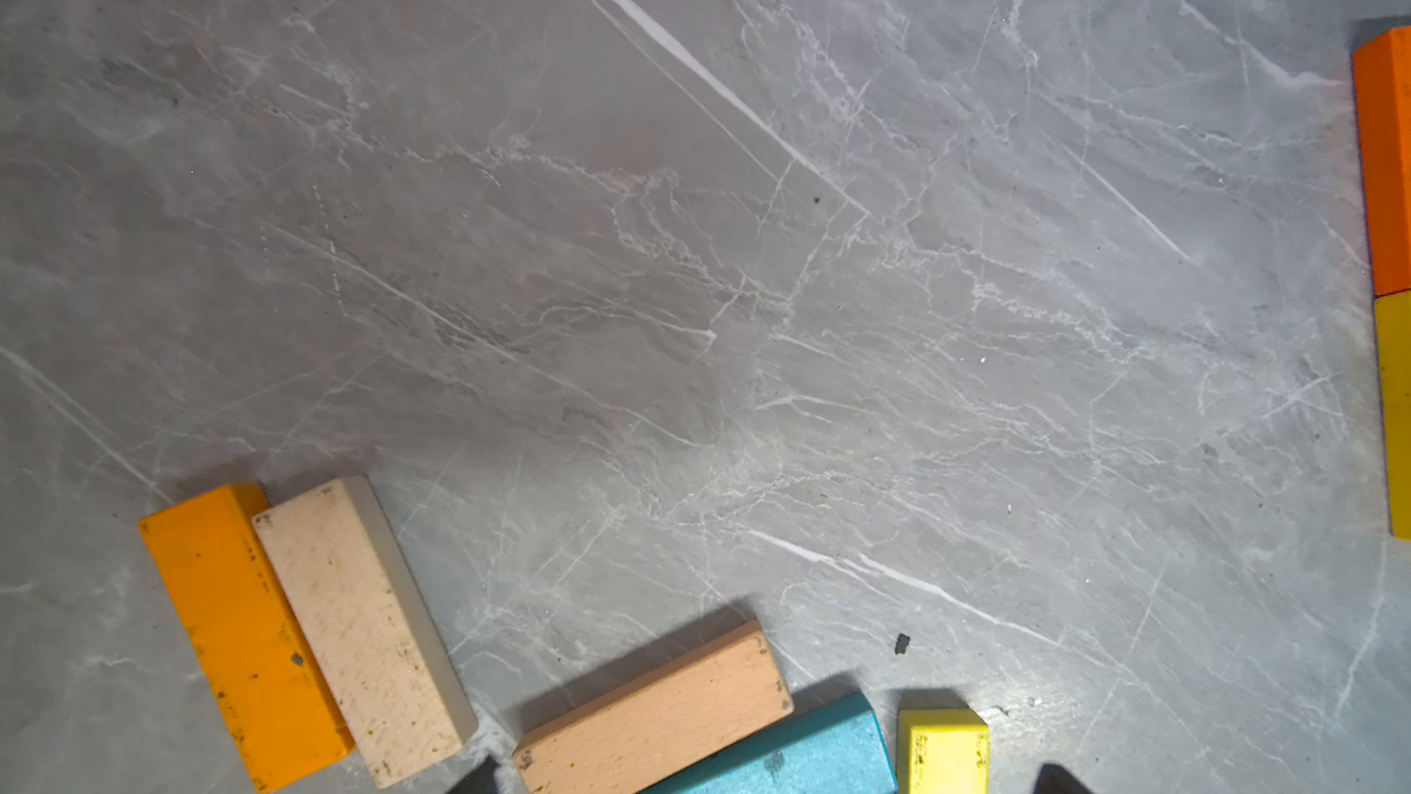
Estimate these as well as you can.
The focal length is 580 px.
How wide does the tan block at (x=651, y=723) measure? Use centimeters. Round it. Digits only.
3

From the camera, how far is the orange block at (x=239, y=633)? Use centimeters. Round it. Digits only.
18

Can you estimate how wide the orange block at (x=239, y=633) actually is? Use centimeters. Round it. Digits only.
3

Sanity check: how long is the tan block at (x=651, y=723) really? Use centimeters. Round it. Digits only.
9

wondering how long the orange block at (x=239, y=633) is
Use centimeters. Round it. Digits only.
9

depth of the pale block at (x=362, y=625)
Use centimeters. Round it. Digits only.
18

